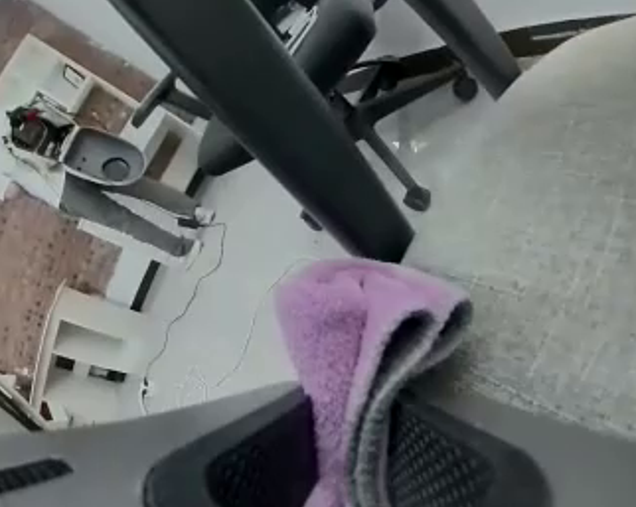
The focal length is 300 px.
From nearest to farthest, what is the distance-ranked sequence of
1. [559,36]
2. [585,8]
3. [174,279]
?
[585,8] < [559,36] < [174,279]

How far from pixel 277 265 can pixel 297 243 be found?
12.1cm

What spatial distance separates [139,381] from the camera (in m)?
1.77

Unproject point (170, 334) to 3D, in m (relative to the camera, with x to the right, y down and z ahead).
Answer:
(-0.858, 0.472, 1.645)

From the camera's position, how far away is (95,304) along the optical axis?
6.553 ft

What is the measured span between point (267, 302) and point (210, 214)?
3.283 feet

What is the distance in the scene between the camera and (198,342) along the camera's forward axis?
137.1cm

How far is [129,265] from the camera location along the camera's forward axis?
84.66 inches

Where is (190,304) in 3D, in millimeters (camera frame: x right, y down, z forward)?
(-702, 284, 1590)

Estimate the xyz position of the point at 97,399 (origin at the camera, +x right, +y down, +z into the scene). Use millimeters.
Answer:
(-1678, 1106, 1906)

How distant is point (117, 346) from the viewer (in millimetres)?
1863

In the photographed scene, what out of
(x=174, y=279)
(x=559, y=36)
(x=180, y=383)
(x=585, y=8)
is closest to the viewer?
(x=585, y=8)

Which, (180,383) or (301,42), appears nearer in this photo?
(301,42)

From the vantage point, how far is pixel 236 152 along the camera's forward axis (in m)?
0.61

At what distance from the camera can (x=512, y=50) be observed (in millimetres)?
626

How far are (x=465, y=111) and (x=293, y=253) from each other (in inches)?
29.51

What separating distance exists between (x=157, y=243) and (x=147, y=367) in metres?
0.79

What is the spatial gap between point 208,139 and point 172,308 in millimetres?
1391

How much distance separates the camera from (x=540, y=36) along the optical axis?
53.4 cm

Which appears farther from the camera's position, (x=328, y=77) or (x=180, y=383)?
(x=180, y=383)

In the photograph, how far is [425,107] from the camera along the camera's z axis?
840mm

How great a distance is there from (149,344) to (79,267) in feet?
2.88
